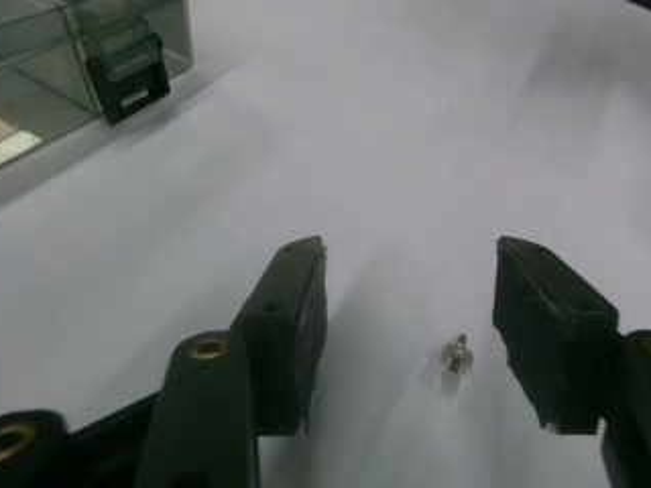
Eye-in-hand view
Prompt: How far apart, point to point, are the small screw at (x=454, y=358) and the spot at (x=373, y=409), in centimeters? Digits only.
Response: 2.7

Prompt: The small screw at (x=454, y=358) is how far from the camera, in centimeters? Digits only.
Response: 12.2

Prompt: Is the spot at (x=391, y=438) farther from the camera than the spot at (x=245, y=259), or is it the other way around?
Response: spot at (x=245, y=259)

